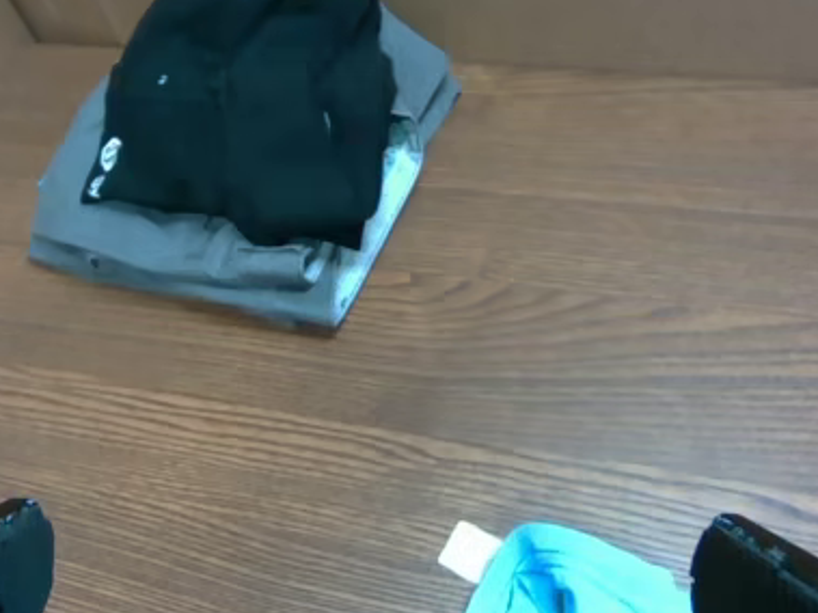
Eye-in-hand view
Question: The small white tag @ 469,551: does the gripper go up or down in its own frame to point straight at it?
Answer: down

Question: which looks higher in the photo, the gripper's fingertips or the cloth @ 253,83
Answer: the cloth @ 253,83

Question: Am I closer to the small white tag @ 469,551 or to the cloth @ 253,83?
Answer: the small white tag

